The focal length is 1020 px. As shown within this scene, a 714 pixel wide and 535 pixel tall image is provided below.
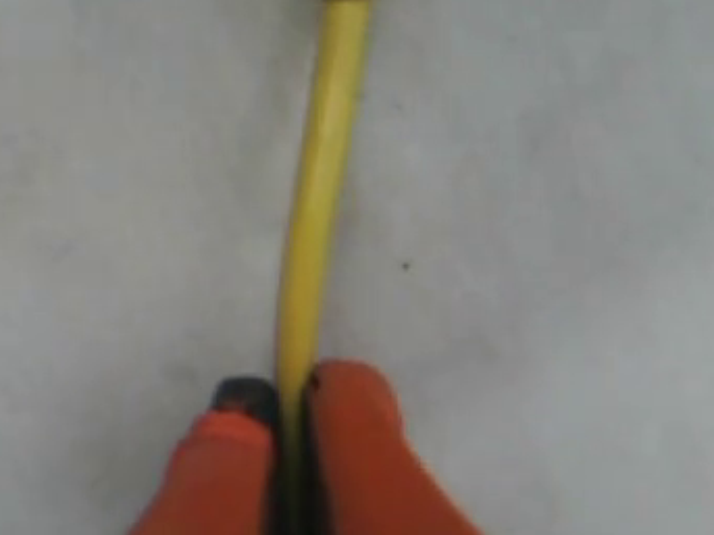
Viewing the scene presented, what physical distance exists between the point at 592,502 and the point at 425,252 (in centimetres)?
4.8

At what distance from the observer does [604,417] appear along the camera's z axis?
0.157m

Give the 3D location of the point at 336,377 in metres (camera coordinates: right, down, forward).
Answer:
(-0.002, 0.012, 0.117)

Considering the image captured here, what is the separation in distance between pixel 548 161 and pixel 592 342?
28 millimetres

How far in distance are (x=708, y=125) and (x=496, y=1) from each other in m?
0.036

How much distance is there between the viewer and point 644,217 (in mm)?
149

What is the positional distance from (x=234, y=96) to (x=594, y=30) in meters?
0.050

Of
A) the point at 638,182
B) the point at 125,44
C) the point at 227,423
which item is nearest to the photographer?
the point at 227,423

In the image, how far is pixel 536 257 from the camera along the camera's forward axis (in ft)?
0.482

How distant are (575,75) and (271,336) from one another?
0.054 m

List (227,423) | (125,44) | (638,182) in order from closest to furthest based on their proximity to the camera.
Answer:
1. (227,423)
2. (125,44)
3. (638,182)

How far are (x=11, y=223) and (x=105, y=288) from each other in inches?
0.58

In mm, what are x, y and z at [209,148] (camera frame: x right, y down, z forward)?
(-19, -15, 131)

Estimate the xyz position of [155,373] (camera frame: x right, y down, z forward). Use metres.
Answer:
(-0.027, 0.014, 0.139)

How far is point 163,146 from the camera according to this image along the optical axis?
0.426ft

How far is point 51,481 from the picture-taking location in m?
0.140

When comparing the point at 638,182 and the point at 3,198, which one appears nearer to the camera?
the point at 3,198

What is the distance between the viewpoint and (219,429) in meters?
0.102

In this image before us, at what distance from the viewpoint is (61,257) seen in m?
0.131

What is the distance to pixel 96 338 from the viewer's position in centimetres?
13.5

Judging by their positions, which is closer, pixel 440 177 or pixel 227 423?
pixel 227 423

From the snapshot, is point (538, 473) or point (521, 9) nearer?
point (521, 9)

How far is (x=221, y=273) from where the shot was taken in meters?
0.137
